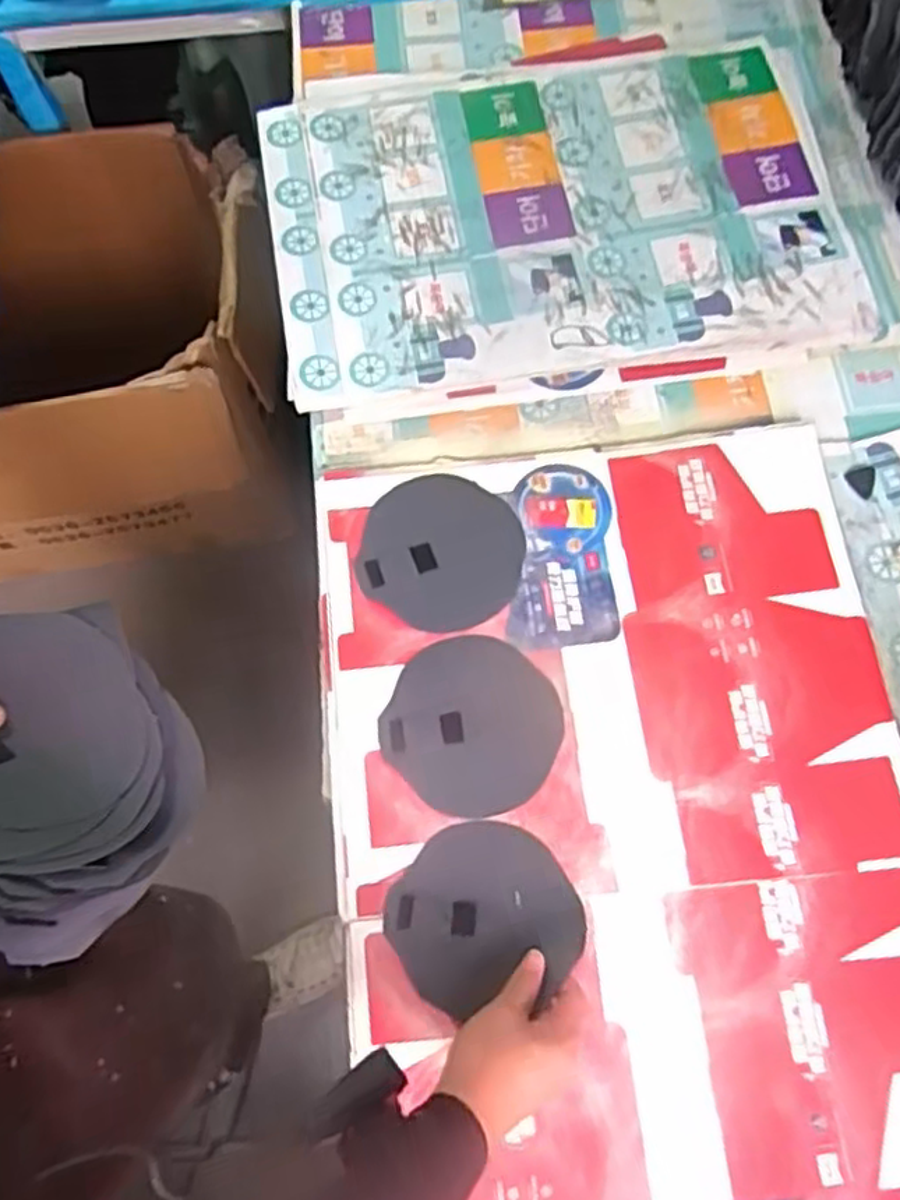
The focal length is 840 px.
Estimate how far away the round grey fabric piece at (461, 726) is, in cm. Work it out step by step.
Opposite edges: (378, 726), (565, 726)
Real size ~ 15.6 cm
Size in the image = 565 - 378 = 187 px
Distance = focal length * real size / size in the image = 840 * 15.6 / 187 = 70.1 cm
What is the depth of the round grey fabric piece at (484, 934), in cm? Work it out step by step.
Opposite edges: (383, 922), (586, 922)
Real size ~ 15.7 cm
Size in the image = 586 - 383 = 203 px
Distance = focal length * real size / size in the image = 840 * 15.7 / 203 = 65.0 cm
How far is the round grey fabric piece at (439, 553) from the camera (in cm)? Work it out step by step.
Opposite edges: (356, 554), (525, 554)
Real size ~ 15.2 cm
Size in the image = 525 - 356 = 169 px
Distance = focal length * real size / size in the image = 840 * 15.2 / 169 = 75.6 cm
